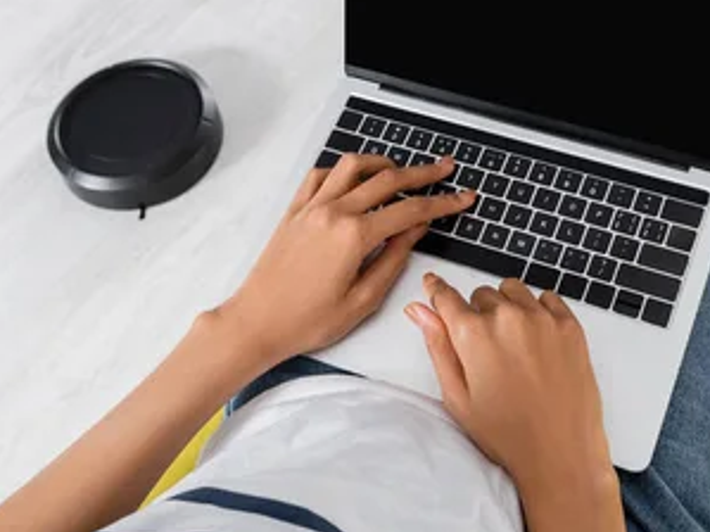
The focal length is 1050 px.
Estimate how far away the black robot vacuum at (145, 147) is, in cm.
132.1
